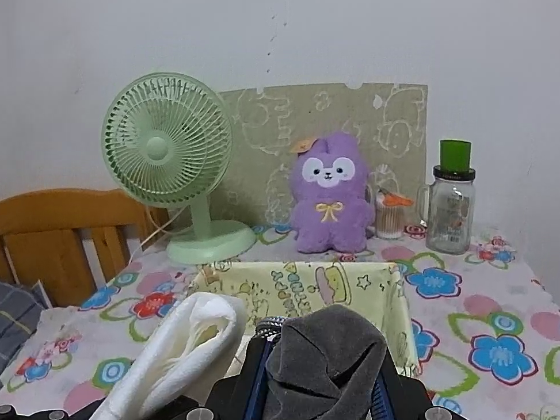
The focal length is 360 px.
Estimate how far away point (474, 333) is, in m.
0.38
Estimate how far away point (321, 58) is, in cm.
58.8
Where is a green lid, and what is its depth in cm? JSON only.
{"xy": [452, 152], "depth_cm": 51.2}
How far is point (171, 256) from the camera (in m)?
0.61
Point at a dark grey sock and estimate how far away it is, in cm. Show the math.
Position in the image: (327, 354)
Endpoints: (268, 378), (369, 408)
Apparent span = √((369 - 268)² + (408 - 378)²) = 105 px
Real span ≈ 3.0 cm
Distance from the camera = focal length × real span / apparent span = 360 × 3.0 / 105 = 10.3 cm
